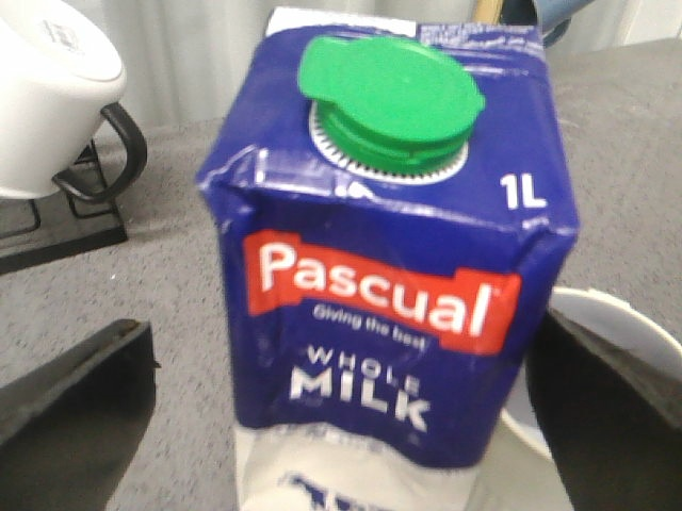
(1) I want to know how far the surface at 189,323 is from the camera.
Solution: 31.2cm.
(2) Please report the distance between the lens and the surface at 87,102.
Solution: 27.6cm.
(3) Tell me how far into the scene the surface at 445,166 sits, measured from the camera.
Solution: 9.3cm.
